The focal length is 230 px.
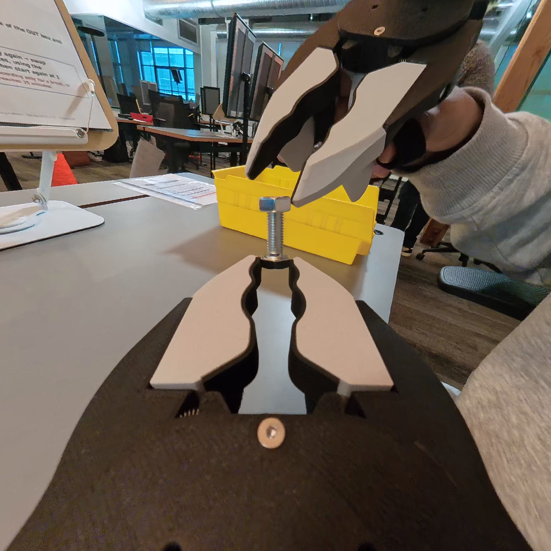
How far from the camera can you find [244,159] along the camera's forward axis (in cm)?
121.9

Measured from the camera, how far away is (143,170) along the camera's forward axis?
7.902ft

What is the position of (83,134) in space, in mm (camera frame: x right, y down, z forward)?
(-274, -201, 330)

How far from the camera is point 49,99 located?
12.02 inches

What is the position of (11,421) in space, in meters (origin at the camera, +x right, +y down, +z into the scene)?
(-0.174, 0.097, 0.153)

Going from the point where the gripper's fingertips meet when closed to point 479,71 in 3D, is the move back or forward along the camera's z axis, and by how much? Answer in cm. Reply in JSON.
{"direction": "forward", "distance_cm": 97.9}

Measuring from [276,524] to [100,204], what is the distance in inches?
24.14

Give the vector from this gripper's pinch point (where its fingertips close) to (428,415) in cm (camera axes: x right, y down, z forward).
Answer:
(3.9, 4.4, -8.8)

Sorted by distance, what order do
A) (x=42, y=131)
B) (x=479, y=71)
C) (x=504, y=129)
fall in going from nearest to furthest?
(x=504, y=129), (x=42, y=131), (x=479, y=71)

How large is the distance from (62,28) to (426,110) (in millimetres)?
498

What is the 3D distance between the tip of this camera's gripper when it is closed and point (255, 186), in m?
0.280

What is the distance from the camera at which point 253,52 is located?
1.048 meters

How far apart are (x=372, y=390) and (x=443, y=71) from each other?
0.492 ft

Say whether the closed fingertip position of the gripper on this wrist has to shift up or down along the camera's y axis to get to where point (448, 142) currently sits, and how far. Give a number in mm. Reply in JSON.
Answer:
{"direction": "up", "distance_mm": 97}

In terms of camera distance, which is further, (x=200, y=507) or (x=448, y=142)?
(x=448, y=142)

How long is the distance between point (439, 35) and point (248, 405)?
25.5cm

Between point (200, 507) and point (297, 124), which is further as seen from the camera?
point (297, 124)

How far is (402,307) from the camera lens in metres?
1.565

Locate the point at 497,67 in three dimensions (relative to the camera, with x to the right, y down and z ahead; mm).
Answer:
(3481, -3260, 3625)

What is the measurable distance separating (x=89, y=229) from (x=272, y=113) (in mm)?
400

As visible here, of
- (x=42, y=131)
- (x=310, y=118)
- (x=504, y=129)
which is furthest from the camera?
(x=42, y=131)

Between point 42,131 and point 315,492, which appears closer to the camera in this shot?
point 315,492

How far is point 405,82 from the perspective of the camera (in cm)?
11.8

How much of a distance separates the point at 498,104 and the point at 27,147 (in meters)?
2.886

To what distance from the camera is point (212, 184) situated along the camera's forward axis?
2.466ft

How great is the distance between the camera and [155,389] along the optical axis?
0.063 meters

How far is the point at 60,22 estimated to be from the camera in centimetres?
32.0
